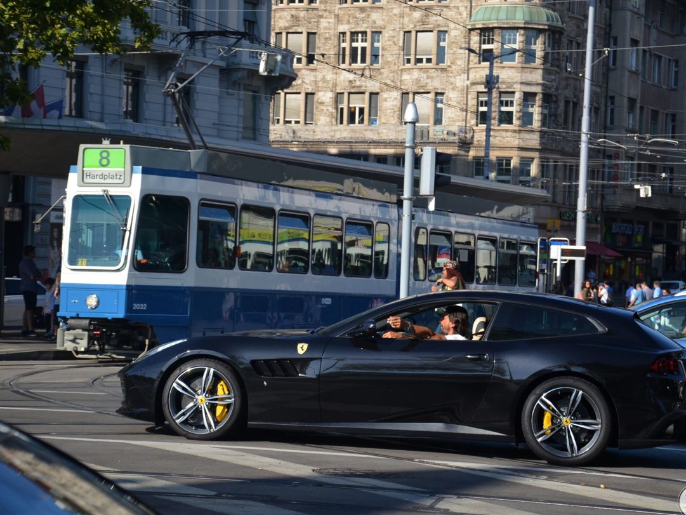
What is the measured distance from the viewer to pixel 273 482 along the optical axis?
25.0 ft

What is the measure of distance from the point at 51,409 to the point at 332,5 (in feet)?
184

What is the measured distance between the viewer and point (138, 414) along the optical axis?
31.6ft

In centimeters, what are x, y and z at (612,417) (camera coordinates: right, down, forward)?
(203, 121, 892)

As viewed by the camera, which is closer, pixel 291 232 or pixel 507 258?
pixel 291 232

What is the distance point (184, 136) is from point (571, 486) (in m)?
23.6

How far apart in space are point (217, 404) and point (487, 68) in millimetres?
54448

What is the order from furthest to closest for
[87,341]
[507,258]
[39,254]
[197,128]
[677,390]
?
[39,254]
[507,258]
[197,128]
[87,341]
[677,390]

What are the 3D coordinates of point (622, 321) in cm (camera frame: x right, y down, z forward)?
(218, 50, 923)

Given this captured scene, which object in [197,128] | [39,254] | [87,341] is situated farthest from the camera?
[39,254]

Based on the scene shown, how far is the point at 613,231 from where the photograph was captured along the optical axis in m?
67.7

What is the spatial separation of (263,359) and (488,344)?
1.76 m

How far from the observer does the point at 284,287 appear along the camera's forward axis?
66.3ft

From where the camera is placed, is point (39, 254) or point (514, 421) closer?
point (514, 421)

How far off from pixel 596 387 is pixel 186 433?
325 centimetres

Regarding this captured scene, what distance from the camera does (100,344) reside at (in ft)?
57.0

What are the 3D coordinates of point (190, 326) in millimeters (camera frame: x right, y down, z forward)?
(-2320, 1054, 18111)

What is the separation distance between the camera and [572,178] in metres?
63.5

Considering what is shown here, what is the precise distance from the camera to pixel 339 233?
855 inches

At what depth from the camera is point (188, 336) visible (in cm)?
1802

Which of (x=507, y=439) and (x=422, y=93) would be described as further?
(x=422, y=93)

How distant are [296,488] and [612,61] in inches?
2509

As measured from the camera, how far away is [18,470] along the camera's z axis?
237cm
